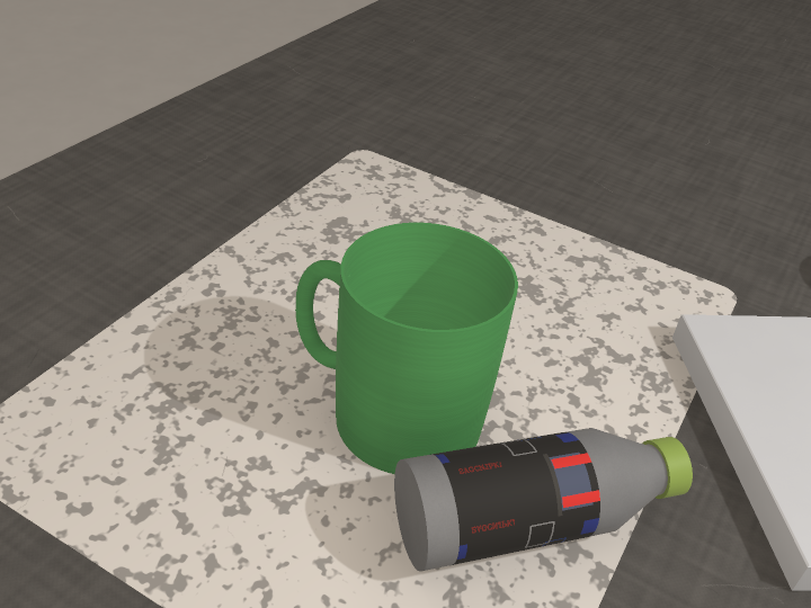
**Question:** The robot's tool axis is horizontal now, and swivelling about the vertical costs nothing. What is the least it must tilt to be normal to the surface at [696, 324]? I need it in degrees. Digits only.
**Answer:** 90

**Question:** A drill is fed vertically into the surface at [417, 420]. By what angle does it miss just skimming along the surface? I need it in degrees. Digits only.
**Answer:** 1

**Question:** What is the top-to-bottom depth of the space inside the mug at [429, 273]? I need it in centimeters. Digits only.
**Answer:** 10

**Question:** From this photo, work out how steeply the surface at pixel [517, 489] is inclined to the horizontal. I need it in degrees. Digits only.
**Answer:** 29

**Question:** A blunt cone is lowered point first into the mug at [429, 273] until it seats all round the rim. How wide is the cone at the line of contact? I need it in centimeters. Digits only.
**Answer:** 8

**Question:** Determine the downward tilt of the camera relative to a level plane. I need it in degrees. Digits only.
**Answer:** 39

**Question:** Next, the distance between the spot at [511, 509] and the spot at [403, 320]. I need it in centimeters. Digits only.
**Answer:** 14

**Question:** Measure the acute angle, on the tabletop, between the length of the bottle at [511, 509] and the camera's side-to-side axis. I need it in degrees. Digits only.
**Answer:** 17

